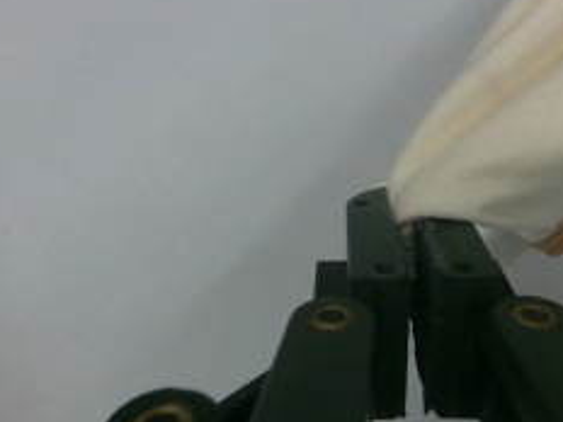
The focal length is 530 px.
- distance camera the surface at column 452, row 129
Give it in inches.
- Close to 3.9 inches.
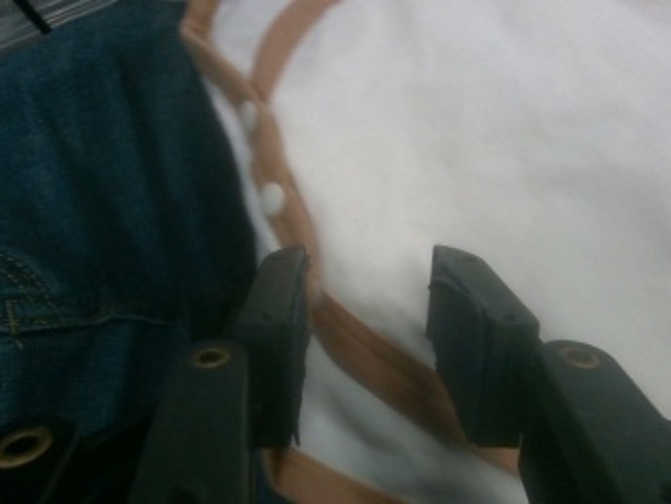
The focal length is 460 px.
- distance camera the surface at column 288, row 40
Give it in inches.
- Close to 6.3 inches.
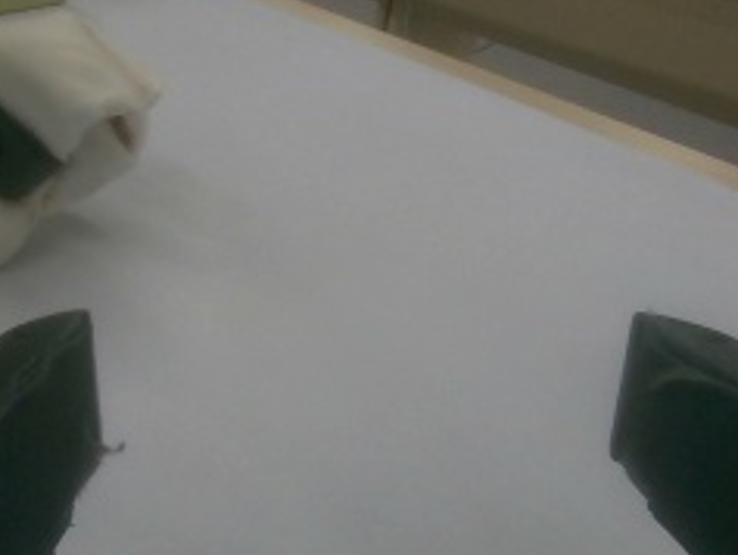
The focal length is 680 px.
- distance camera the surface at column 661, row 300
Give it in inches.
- Close to 11.7 inches.
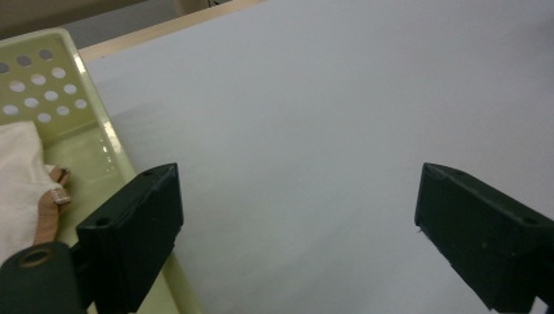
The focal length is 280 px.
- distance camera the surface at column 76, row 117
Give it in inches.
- Close to 10.1 inches.
